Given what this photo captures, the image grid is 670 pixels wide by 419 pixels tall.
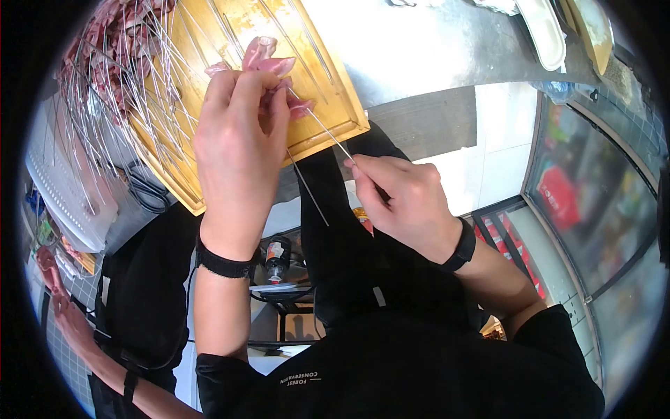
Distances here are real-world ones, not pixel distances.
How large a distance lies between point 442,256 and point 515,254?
158.1cm

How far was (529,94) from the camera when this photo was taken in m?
0.814

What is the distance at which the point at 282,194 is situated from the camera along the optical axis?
1.204 m

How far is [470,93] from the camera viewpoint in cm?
87.1

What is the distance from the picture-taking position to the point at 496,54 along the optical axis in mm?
153

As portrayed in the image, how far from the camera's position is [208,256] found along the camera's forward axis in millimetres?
155

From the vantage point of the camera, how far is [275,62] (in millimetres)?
143

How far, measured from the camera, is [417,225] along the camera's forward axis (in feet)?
0.619

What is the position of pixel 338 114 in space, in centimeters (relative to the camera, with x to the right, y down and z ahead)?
(-1.0, -9.9, 19.7)

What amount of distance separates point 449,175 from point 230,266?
1366 mm

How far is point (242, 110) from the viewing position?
107mm

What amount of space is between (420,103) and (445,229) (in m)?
0.947

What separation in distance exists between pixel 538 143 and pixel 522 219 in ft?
2.250

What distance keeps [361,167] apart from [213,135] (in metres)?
0.131

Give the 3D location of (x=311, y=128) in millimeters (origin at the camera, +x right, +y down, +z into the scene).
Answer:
(-37, -87, 203)

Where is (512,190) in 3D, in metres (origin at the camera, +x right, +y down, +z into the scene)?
(1.383, -0.200, 1.405)

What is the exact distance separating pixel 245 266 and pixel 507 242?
1.785 meters

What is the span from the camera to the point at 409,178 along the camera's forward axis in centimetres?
16.8
